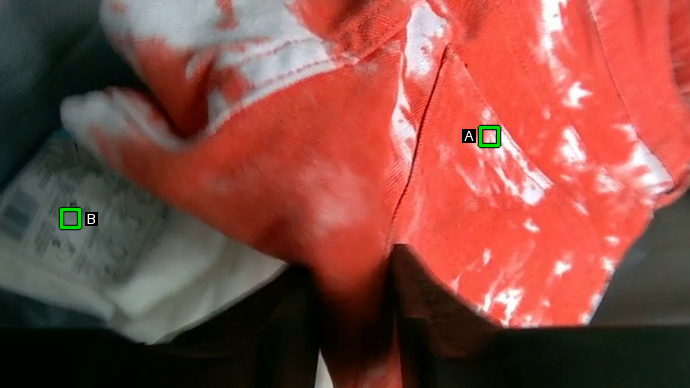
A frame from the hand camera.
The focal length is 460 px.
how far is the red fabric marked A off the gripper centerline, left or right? 48 millimeters to the right.
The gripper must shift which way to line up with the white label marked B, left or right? Left!
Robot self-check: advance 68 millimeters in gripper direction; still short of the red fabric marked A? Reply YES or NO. NO.
